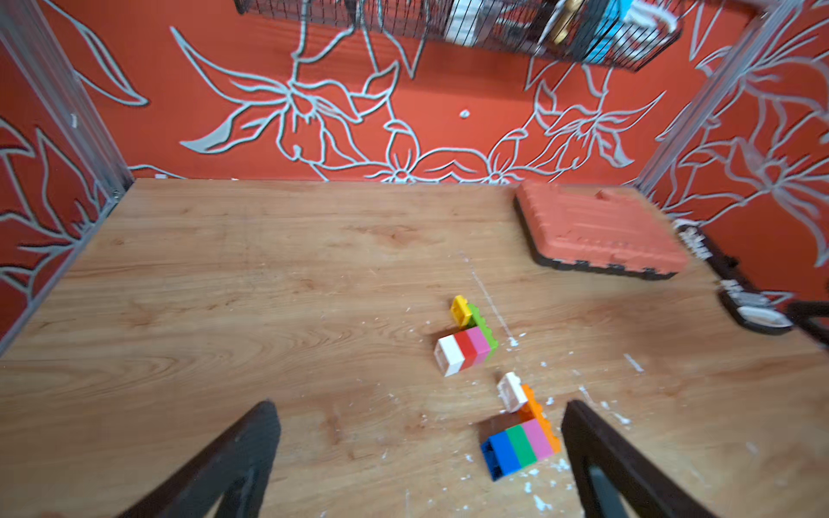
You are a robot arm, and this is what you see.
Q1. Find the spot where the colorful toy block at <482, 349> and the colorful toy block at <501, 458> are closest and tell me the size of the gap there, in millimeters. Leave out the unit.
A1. 76

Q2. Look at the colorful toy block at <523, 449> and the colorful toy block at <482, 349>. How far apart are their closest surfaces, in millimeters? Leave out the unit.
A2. 73

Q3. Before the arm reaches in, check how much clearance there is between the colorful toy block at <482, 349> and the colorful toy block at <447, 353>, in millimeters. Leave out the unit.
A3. 19

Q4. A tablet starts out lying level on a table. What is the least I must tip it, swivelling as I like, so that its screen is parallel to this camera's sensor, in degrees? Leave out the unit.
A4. 45

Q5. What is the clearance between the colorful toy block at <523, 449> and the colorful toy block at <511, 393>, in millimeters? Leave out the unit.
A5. 23

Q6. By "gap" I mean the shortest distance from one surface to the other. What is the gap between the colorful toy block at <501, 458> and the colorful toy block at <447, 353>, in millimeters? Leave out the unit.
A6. 71

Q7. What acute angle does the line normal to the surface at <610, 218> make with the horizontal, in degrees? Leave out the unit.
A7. 88

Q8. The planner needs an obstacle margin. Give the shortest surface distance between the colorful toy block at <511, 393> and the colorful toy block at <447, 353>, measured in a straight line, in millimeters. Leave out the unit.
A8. 47

